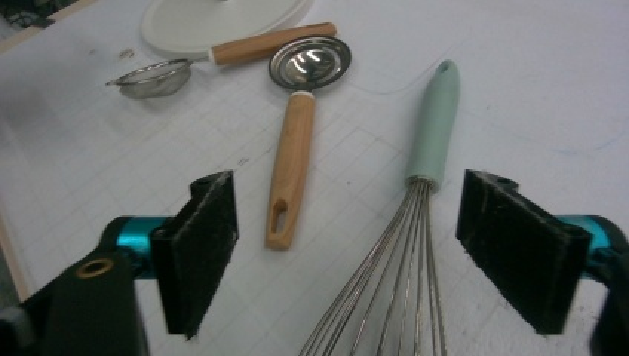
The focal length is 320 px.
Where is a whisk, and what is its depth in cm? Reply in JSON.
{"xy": [373, 324], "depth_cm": 16.6}
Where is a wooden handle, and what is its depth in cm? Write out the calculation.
Location: (255, 48)
Edge pixels: (209, 58), (335, 28)
Size in the image = √((335 - 209)² + (58 - 28)²) = 130 px
Real size ≈ 11.9 cm
Depth = focal length · real size / size in the image = 320 · 11.9 / 130 = 29.3 cm
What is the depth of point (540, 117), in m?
0.22
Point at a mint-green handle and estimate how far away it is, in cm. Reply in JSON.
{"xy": [439, 103], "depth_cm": 21.6}
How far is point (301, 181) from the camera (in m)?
0.21
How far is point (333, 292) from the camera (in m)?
0.18
